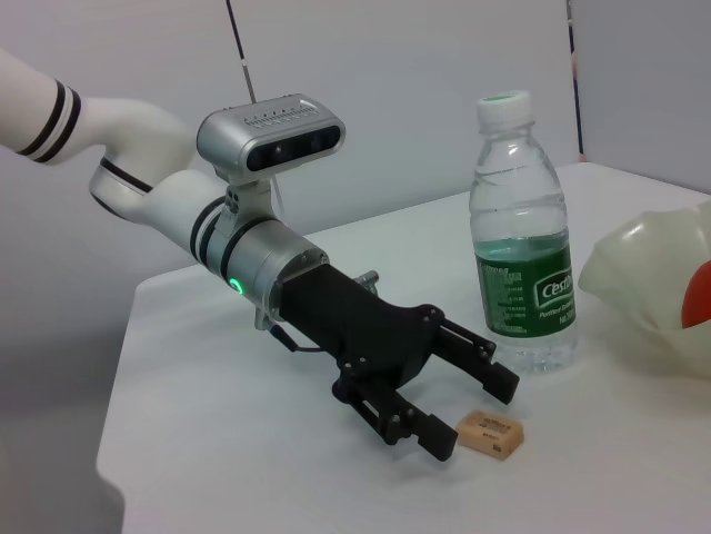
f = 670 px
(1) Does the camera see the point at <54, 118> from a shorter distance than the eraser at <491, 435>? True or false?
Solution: false
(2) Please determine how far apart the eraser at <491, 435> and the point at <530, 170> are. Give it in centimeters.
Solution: ~16 centimeters
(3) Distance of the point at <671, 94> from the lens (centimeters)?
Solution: ~71 centimeters
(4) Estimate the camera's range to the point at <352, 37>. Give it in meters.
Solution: ~0.80 meters
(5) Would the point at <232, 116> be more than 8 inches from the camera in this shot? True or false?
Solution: true
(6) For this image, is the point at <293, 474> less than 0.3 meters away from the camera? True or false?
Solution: false
